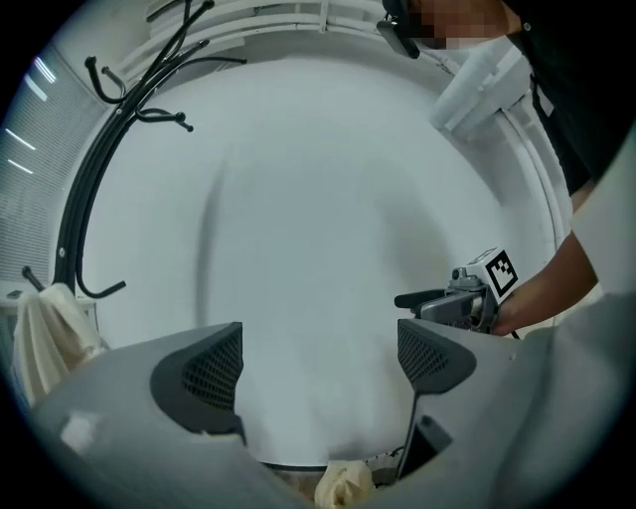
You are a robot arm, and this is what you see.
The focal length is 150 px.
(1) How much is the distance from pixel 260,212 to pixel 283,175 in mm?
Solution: Approximately 163 mm.
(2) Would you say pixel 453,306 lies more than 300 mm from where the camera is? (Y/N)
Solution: N
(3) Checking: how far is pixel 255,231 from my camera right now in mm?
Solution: Roughly 481 mm.
